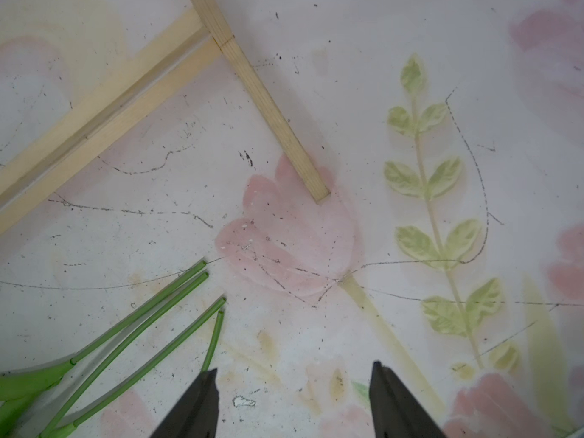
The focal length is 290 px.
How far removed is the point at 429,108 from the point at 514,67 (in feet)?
0.20

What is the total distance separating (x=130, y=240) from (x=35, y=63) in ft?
0.57

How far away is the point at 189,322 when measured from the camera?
0.23 meters

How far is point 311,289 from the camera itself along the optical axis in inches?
8.42

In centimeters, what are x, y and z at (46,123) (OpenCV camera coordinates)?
(-21.5, -7.8, 25.1)

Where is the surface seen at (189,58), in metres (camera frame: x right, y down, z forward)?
(-0.074, -0.109, 0.208)

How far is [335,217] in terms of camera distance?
0.696 feet

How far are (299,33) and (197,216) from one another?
15.3 cm

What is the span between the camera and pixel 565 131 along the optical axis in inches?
7.53

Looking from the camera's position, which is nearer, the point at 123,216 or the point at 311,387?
the point at 311,387

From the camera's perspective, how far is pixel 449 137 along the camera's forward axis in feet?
0.66

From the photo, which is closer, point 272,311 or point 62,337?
point 272,311

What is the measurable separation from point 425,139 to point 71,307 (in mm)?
312

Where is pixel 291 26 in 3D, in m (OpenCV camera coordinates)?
(0.000, -0.137, 0.220)

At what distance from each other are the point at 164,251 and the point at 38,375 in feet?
0.48

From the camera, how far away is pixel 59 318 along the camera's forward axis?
0.805 ft

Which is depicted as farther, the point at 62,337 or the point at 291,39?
the point at 62,337

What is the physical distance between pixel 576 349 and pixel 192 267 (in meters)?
0.28

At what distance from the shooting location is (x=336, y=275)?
21.1 cm

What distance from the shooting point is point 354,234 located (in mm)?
210

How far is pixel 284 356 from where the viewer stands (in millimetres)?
216
